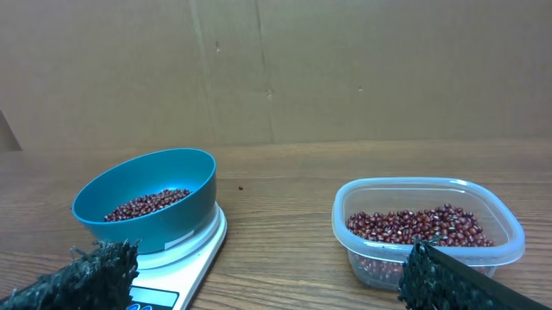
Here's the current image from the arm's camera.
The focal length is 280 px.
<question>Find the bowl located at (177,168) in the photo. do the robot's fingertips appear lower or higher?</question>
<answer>lower</answer>
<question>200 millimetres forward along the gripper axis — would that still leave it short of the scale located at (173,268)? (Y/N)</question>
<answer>N</answer>
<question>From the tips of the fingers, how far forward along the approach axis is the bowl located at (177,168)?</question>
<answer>around 29.9 centimetres</answer>
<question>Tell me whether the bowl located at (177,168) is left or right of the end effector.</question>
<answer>left</answer>
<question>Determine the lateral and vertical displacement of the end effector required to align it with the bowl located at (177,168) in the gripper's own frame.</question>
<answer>left by 14.6 centimetres, down by 12.3 centimetres</answer>
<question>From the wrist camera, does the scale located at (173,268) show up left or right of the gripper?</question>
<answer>left</answer>
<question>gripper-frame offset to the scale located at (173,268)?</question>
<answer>left by 11.3 centimetres, down by 17.5 centimetres, forward by 15.7 centimetres</answer>
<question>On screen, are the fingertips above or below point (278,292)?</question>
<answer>above</answer>
